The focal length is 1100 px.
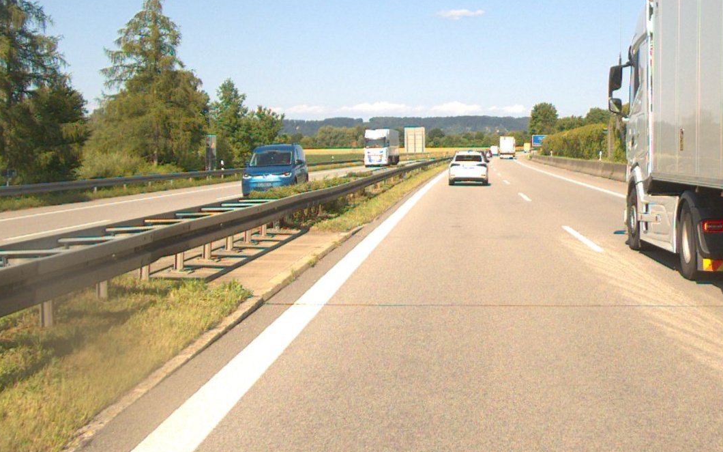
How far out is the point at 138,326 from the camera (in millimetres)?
8811

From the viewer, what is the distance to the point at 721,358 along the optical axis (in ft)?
26.0

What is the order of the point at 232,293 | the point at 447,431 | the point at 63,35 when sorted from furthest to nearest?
the point at 63,35, the point at 232,293, the point at 447,431

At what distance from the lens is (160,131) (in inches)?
2730

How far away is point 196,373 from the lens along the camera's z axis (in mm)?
7603

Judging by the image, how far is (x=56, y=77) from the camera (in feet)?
163

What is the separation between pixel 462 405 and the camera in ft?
21.7

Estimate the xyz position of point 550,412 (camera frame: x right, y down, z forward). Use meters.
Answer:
(1.09, 1.03, 6.37)

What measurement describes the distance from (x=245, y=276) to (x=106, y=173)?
1843 inches

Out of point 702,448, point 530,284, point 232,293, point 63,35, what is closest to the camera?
point 702,448

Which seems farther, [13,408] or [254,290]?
[254,290]

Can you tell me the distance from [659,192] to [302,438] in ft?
34.4

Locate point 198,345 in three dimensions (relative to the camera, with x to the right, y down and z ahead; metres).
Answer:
(-1.21, 0.84, 8.50)

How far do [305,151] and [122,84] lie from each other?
3190cm

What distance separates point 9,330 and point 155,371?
1621mm

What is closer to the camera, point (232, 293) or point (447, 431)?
point (447, 431)

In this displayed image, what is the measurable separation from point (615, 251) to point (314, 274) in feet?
17.1

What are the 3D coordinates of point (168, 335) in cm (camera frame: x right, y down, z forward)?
(-145, 78, 863)

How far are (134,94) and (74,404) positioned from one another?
64.8 m

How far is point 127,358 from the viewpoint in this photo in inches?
309

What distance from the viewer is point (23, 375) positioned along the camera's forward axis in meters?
7.23

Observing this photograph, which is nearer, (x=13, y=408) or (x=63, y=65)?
(x=13, y=408)

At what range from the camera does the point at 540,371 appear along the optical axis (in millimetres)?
7617
